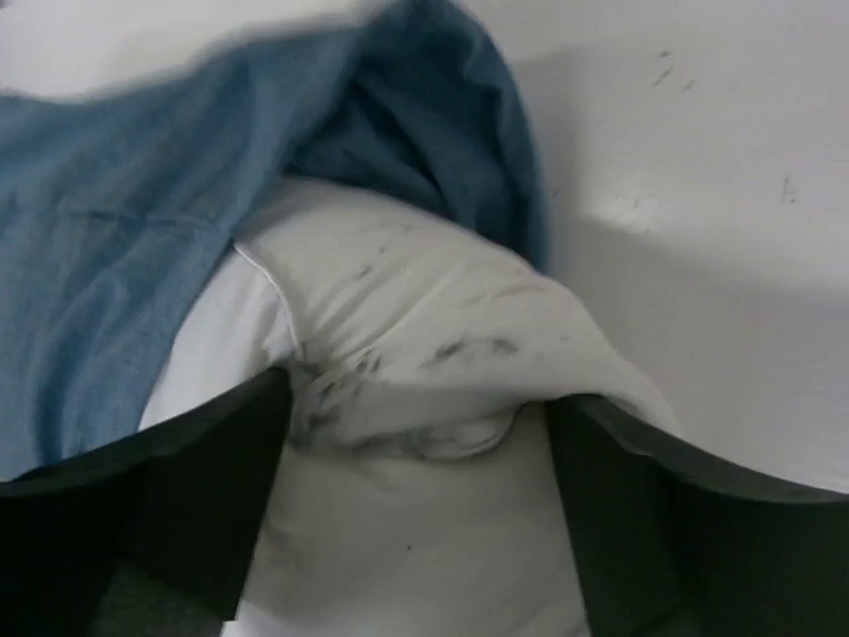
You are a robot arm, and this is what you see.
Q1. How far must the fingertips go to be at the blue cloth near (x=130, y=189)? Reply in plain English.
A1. Straight-line range from the fingertips to the blue cloth: 0.129 m.

